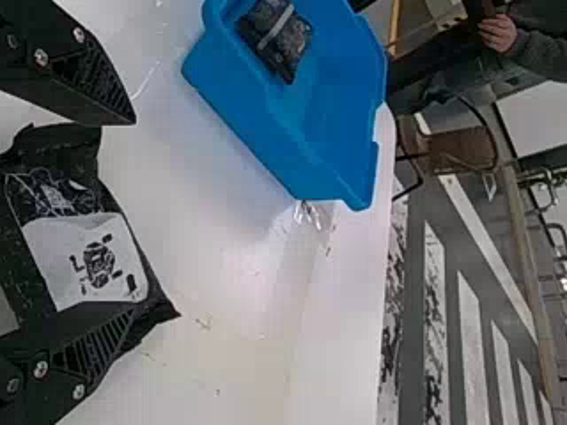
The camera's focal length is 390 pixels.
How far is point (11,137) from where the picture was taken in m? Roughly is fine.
0.2
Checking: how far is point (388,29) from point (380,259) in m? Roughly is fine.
4.1
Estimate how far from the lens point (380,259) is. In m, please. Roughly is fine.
0.6
